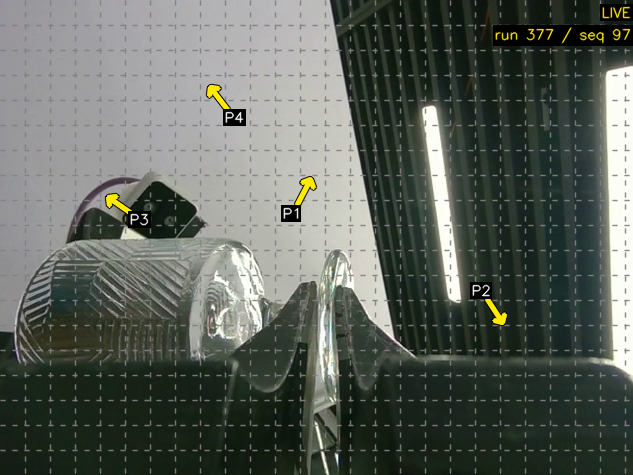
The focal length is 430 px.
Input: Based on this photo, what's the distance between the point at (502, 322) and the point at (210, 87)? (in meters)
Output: 2.17
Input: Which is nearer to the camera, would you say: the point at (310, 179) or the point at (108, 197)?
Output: point at (108, 197)
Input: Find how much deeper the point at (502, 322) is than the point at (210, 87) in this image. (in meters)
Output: 1.61
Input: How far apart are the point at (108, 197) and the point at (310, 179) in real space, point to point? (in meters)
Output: 0.37
